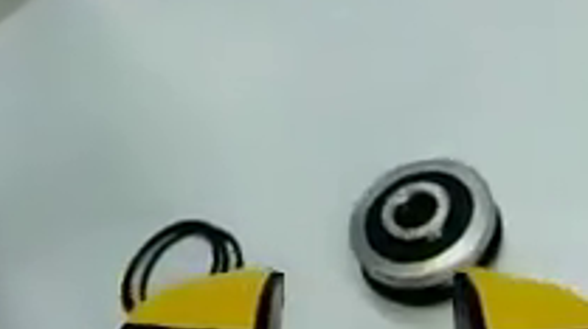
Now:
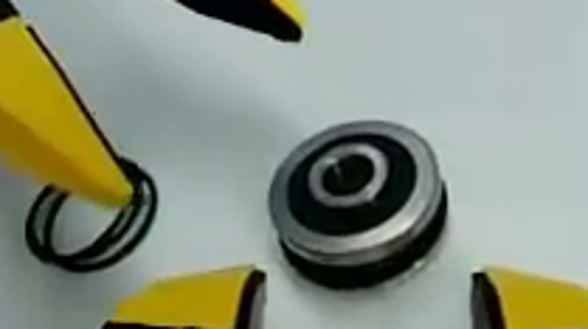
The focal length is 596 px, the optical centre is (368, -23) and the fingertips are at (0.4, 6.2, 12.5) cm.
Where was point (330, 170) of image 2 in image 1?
[399, 207]
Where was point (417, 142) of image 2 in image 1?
[470, 173]
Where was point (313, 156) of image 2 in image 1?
[382, 196]
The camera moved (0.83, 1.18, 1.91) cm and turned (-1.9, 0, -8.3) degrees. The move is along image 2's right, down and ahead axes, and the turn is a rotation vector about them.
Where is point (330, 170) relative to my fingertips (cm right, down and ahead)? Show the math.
Same point in image 1: (399, 207)
Lens distortion: significant, but it mostly cancels in the depth
With the camera's turn undone = (399, 207) rotated by (1.9, 0, 8.3) degrees = (367, 187)
Parallax in x = 367 − 330 = 37 px
Pixels from centre = 367 − 368 = -1 px
Depth = (focal length × move right − pixels from centre × move ahead) ÷ parallax = (596 × 0.83 − (-1) × 1.91) ÷ 37 = (494.68 − (-1.91)) ÷ 37 = 496.59 ÷ 37 = 13.4 cm
Right of the camera ≈ -0.9 cm
Down from the camera ≈ 4.5 cm
From the fingertips = (right, down, depth) − fingertips = (-0.9, 4.5, 13.4) − (0.4, 6.2, 12.5) = (-1.3, -1.7, 0.9) cm
Between the fingers? maybe
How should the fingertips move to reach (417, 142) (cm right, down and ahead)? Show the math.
Same point in image 1: (470, 173)
Lens distortion: small
With the camera's turn undone = (470, 173) rotated by (1.9, 0, 8.3) degrees = (441, 164)
Parallax in x = 441 − 417 = 24 px
Pixels from centre = 441 − 368 = 73 px
Depth = (focal length × move right − pixels from centre × move ahead) ÷ parallax = (596 × 0.83 − 73 × 1.91) ÷ 24 = (494.68 − 139.43) ÷ 24 = 355.25 ÷ 24 = 14.8 cm
Right of the camera = (x − centre x) × depth ÷ focal length = (417 − 368) × 14.8 ÷ 596 = 1.2 cm
Down from the camera = (y − centre y) × depth ÷ focal length = (142 − (-23)) × 14.8 ÷ 596 = 4.1 cm
From the fingertips = (right, down, depth) − fingertips = (1.2, 4.1, 14.8) − (0.4, 6.2, 12.5) = (0.8, -2.1, 2.3) cm
Between the fingers? no
